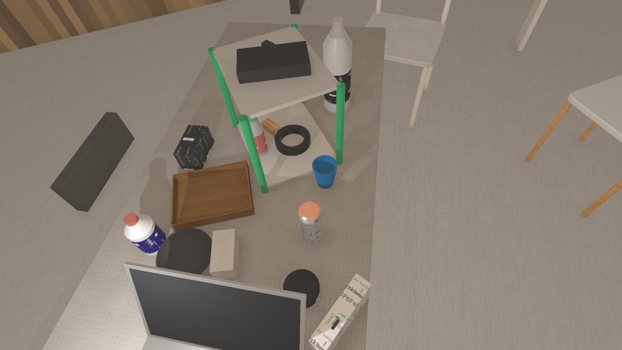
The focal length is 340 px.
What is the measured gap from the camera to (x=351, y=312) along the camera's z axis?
0.68 metres

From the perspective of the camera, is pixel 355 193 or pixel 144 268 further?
pixel 355 193

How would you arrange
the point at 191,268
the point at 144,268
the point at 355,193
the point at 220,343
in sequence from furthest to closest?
the point at 355,193, the point at 191,268, the point at 220,343, the point at 144,268

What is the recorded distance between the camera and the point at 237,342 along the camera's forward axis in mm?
696

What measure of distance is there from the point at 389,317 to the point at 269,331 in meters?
0.93

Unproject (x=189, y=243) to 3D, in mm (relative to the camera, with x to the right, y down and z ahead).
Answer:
(-321, 181, 890)

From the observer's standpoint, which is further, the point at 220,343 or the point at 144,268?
the point at 220,343

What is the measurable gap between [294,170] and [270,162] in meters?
0.08

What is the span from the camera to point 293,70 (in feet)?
2.65

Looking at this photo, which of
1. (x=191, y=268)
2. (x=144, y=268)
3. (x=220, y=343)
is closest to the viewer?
(x=144, y=268)

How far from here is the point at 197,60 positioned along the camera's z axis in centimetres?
262.2

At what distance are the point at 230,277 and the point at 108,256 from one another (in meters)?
0.34

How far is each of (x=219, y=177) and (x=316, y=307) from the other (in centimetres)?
48.2

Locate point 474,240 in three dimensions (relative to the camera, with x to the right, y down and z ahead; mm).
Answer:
(785, 315, 1612)

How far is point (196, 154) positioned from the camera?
3.284 ft

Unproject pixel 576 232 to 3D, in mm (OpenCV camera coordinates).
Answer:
(1272, 274, 1609)

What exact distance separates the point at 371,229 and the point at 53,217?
181.9 cm

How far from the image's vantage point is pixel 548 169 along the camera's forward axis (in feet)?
6.01

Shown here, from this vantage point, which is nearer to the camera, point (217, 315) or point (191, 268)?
point (217, 315)

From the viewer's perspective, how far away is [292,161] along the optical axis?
1030mm

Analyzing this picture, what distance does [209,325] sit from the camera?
0.69 m

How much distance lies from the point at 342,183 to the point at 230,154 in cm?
37.4

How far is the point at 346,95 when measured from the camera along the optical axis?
3.657ft
